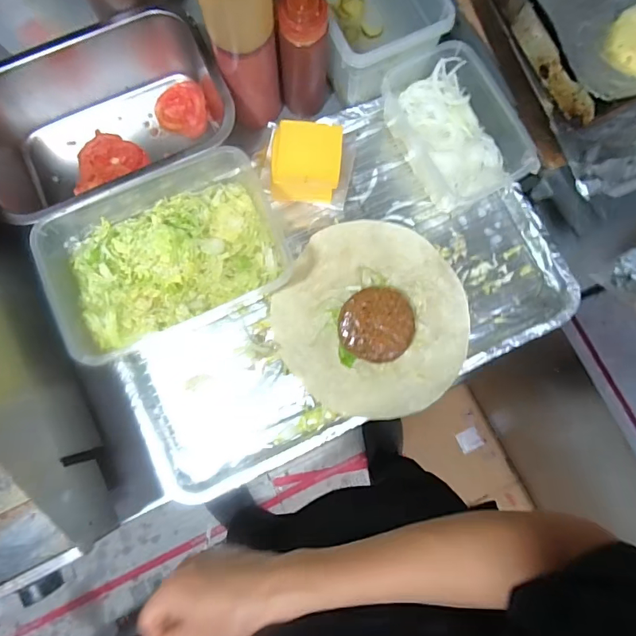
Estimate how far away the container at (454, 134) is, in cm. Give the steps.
Opposite edges: (415, 56), (491, 192)
Physical size ≈ 20.8 cm
Apparent size = √((491 - 415)² + (192 - 56)²) = 156 px
Focal length ≈ 440 px
Depth = focal length × physical size / apparent size = 440 × 20.8 / 156 = 58.7 cm
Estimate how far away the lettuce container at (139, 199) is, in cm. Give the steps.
Opposite edges: (49, 305), (273, 212)
Physical size ≈ 30.3 cm
Apparent size = √((273 - 49)² + (305 - 212)²) = 243 px
Depth = focal length × physical size / apparent size = 440 × 30.3 / 243 = 54.9 cm
